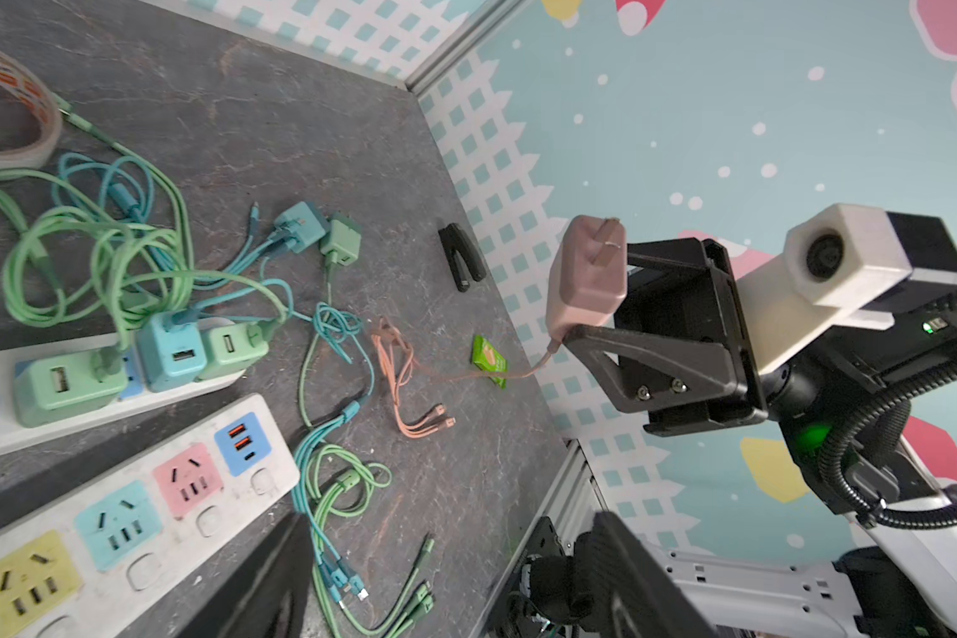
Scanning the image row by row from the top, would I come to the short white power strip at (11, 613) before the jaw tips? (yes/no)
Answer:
No.
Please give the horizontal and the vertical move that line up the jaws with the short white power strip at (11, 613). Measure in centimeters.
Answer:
Jog 21.3 cm to the left and 13.5 cm down.
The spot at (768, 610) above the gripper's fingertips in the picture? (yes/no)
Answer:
No.
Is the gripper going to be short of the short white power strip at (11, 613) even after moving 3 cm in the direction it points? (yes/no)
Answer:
yes
